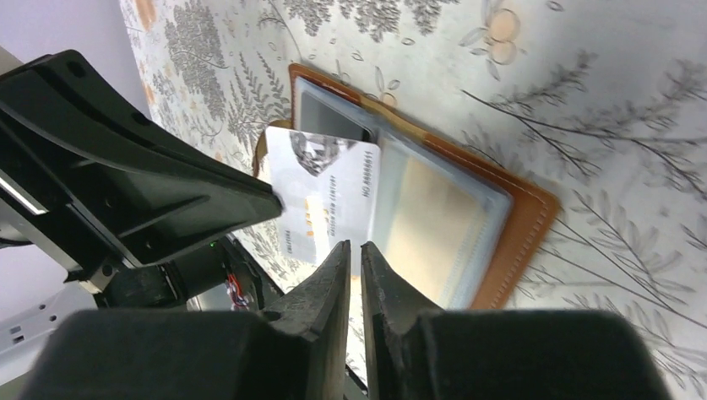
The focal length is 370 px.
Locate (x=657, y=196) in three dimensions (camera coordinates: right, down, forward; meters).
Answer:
(0.083, -0.001, 0.098)

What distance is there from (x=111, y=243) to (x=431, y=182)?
0.16m

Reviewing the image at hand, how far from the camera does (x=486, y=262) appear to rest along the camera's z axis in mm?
146

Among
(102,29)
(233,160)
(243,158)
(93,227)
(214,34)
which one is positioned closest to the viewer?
(93,227)

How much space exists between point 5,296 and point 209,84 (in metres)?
0.58

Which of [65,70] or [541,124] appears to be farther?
[65,70]

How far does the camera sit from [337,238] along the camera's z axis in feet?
0.64

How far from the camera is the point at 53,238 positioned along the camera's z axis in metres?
0.17

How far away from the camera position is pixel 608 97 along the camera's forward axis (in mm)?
100

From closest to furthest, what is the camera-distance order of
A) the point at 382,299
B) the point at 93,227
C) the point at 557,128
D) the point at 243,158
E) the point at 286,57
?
the point at 382,299, the point at 557,128, the point at 93,227, the point at 286,57, the point at 243,158

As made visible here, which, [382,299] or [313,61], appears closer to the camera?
[382,299]

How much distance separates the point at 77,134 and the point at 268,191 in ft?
0.28

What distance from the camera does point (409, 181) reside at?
15.9cm

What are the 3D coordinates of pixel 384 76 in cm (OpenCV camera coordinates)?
(1.4, -5.5, 16.3)

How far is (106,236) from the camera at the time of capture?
0.18 m

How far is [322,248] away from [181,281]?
31.0 centimetres

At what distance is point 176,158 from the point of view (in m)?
0.18

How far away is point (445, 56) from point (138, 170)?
13.9 centimetres

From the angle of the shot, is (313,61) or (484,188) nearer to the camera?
(484,188)

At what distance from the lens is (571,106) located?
4.24 inches

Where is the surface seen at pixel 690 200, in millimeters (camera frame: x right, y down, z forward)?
(88, 0, 93)

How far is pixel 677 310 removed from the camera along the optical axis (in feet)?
0.34

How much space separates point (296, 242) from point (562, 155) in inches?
5.46
